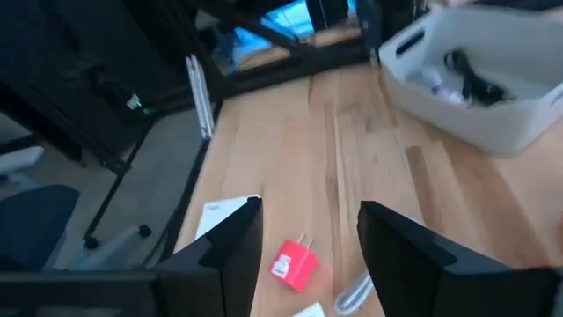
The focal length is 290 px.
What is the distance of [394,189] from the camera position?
0.332 meters

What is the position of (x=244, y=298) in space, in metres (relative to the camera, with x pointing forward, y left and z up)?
(0.077, 0.012, -0.037)

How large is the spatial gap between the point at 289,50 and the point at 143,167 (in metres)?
1.909

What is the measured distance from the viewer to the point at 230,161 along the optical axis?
46.7cm

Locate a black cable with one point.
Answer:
(470, 78)

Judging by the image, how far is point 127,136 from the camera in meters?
2.324

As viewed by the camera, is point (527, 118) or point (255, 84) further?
point (255, 84)

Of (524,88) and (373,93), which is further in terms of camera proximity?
(373,93)

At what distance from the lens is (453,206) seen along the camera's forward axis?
29.5cm

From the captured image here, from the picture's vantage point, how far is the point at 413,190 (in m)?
0.323

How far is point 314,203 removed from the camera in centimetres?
35.7

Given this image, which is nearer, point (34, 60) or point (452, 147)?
point (452, 147)

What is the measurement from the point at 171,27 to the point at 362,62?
0.345 m

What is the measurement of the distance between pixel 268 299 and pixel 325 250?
7.9cm

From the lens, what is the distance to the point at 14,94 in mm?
1841

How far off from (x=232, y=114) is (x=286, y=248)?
33.6 cm

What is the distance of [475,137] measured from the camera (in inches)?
12.69

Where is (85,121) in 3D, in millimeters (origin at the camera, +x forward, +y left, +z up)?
(2006, 1431, 275)
